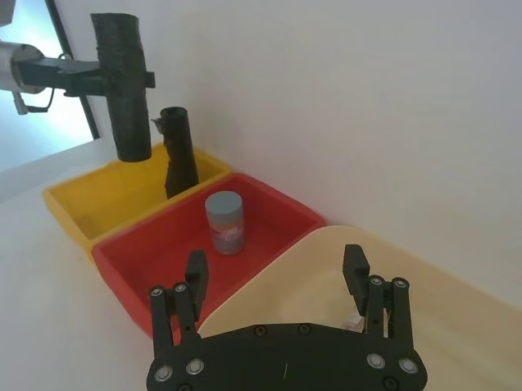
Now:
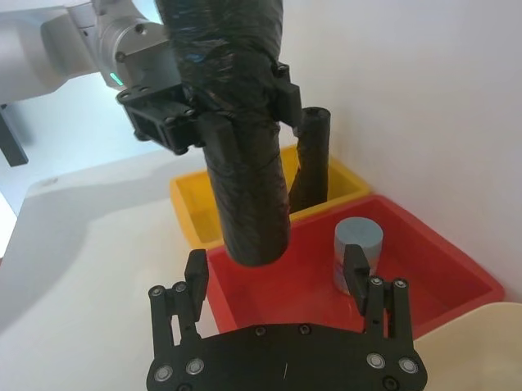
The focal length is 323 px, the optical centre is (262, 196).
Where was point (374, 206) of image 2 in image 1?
[235, 182]
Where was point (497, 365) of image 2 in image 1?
[326, 271]
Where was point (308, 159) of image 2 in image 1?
[175, 151]
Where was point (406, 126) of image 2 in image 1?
[245, 116]
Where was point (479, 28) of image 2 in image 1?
[273, 44]
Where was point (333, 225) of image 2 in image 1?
[204, 201]
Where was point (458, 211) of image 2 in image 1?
[289, 173]
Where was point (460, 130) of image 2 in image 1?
[278, 115]
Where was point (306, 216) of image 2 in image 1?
[181, 199]
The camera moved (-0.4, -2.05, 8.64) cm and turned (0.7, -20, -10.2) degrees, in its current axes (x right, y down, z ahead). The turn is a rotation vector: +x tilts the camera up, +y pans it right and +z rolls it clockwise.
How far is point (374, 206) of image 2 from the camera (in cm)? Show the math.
Same point in image 1: (235, 182)
Lens distortion: small
Corrected for the turn = (235, 182) rotated by (-0.7, 20, 10.2) degrees = (352, 191)
Shift in x = 352 − 374 = -22 px
Pixels from centre = 352 − 262 = 90 px
Depth = (focal length × move right − pixels from centre × move ahead) ÷ shift = (323 × (-0.4) − 90 × 8.64) ÷ (-22) = (-129.2 − 777.6) ÷ (-22) = -906.8 ÷ (-22) = 41.2 cm
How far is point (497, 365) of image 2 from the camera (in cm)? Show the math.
Same point in image 1: (326, 271)
Lens distortion: small
Corrected for the turn = (326, 271) rotated by (-0.7, 20, 10.2) degrees = (439, 308)
Shift in x = 439 − 497 = -58 px
Pixels from centre = 439 − 262 = 177 px
Depth = (focal length × move right − pixels from centre × move ahead) ÷ shift = (323 × (-0.4) − 177 × 8.64) ÷ (-58) = (-129.2 − 1529.28) ÷ (-58) = -1658.48 ÷ (-58) = 28.6 cm
